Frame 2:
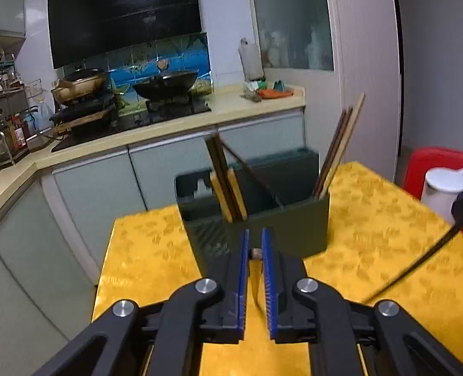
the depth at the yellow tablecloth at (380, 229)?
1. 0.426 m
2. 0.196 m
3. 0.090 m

1. 0.426 m

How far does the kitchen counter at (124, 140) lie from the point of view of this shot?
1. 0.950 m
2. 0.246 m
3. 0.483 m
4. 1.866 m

1. 0.950 m

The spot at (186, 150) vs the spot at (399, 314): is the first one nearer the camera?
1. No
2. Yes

1. No

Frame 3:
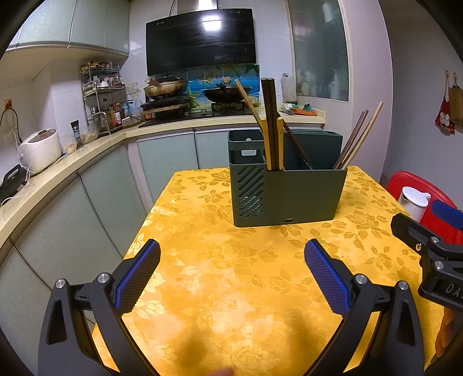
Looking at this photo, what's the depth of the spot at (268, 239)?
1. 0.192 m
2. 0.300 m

2. 0.300 m

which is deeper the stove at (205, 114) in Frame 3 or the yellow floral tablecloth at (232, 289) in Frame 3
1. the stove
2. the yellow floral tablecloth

1. the stove

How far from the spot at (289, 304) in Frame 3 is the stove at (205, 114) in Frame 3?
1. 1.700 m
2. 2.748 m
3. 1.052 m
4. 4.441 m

3. 1.052 m

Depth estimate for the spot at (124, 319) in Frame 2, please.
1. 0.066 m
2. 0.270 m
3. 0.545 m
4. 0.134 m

1. 0.066 m

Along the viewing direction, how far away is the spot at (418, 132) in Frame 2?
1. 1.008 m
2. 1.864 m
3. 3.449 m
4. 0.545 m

2. 1.864 m

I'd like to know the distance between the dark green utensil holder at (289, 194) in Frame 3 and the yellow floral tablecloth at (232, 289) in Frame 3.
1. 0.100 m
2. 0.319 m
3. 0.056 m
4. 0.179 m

4. 0.179 m

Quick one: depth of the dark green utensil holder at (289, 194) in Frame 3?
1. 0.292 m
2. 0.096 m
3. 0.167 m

1. 0.292 m

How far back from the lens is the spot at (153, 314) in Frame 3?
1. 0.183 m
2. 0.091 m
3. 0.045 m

1. 0.183 m

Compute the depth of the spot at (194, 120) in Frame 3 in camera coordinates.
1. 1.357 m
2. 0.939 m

2. 0.939 m

